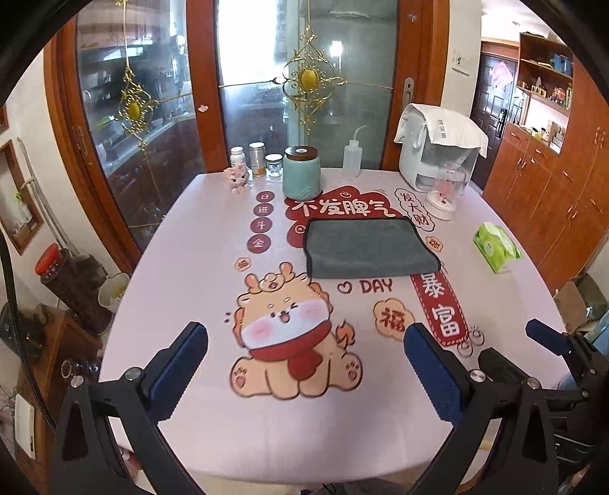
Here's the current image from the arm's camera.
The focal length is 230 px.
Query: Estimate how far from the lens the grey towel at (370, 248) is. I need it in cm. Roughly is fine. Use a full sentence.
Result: In this image, the depth of the grey towel at (370, 248) is roughly 50 cm.
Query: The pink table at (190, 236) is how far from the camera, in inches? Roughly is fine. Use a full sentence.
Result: The camera sees the pink table at (190, 236) at a depth of 22 in.
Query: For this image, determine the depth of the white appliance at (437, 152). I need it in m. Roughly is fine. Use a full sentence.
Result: The estimated depth of the white appliance at (437, 152) from the camera is 0.60 m.
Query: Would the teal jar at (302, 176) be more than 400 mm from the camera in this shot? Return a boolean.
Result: true
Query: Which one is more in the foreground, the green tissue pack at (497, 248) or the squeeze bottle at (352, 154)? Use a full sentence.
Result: Of the green tissue pack at (497, 248) and the squeeze bottle at (352, 154), the camera is closer to the green tissue pack.
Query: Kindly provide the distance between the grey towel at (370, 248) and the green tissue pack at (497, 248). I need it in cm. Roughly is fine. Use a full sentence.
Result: Taking depth into account, the grey towel at (370, 248) and the green tissue pack at (497, 248) are 36 cm apart.
